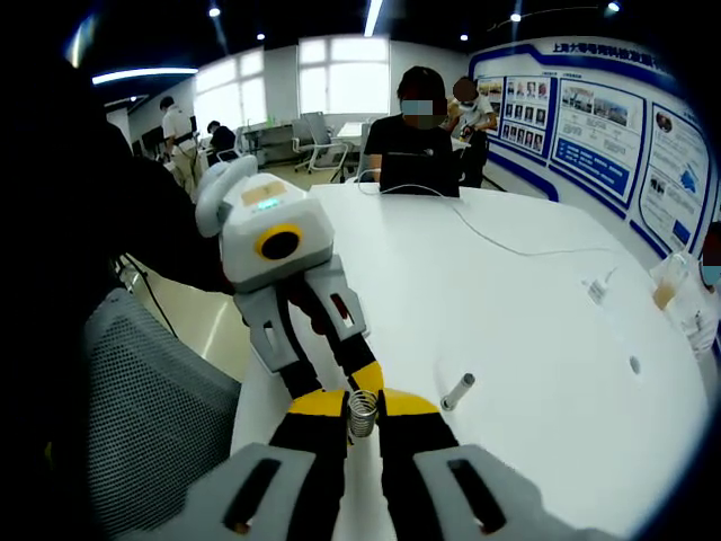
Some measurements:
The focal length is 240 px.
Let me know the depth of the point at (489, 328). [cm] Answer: Looks like 27.1 cm.
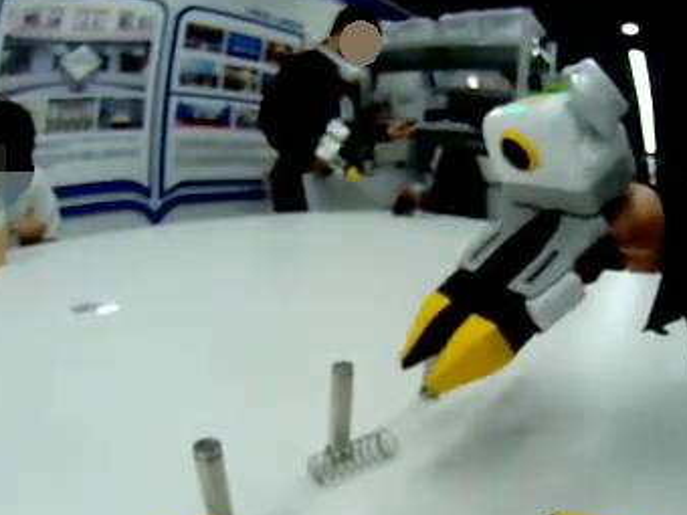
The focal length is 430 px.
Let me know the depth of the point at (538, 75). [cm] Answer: Looks like 244.9 cm.
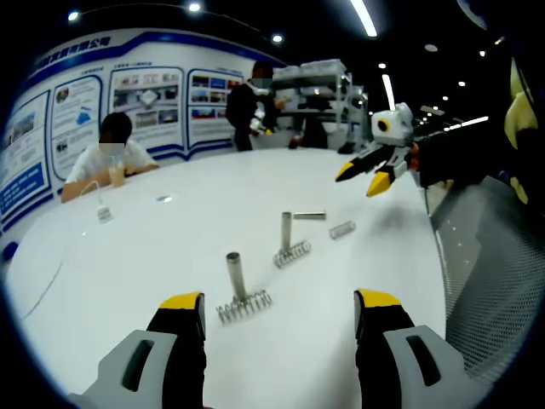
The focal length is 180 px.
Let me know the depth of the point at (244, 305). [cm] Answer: Looks like 15.5 cm.
